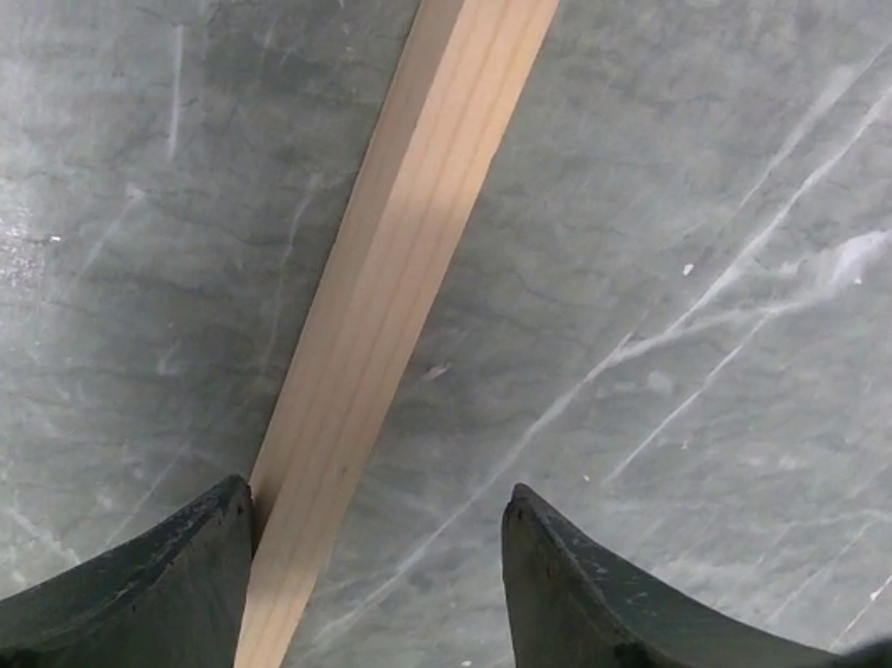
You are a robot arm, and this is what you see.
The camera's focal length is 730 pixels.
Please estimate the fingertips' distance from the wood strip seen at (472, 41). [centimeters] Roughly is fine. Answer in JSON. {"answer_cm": 8}
